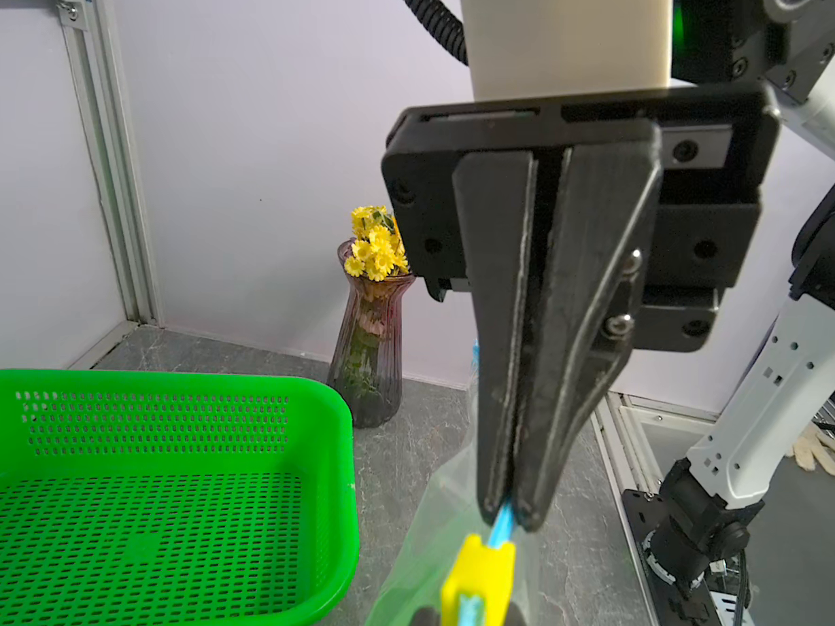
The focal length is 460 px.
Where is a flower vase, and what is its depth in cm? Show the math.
Pixel: (367, 351)
Endpoints: (336, 345), (400, 352)
Apparent span = √((400 - 336)² + (352 - 345)²) = 64 px
Actual span ≈ 8.2 cm
Distance = focal length × actual span / apparent span = 460 × 8.2 / 64 = 58.9 cm
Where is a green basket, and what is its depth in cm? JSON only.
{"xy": [50, 520], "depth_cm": 42.8}
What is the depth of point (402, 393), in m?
0.691
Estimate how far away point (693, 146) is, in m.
0.099
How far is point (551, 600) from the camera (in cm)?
48.3
